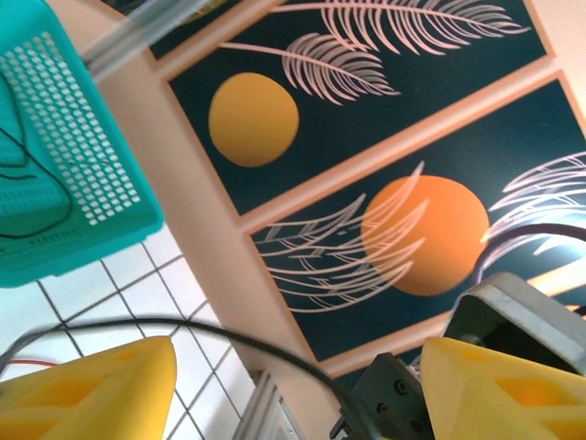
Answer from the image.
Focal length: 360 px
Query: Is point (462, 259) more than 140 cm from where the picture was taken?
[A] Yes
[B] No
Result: [B]
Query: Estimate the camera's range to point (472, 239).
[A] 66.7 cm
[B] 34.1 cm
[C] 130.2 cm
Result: [A]
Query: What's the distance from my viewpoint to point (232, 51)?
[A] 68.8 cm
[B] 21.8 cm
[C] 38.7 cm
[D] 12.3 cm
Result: [A]
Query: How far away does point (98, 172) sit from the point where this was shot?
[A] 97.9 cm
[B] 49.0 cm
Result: [B]
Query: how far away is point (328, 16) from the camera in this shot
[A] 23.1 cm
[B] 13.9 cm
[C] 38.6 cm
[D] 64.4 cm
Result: [D]
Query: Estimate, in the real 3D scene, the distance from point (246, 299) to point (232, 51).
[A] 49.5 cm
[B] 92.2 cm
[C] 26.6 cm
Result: [A]
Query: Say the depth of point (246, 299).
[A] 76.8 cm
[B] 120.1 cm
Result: [A]
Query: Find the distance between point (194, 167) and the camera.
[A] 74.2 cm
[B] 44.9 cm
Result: [A]
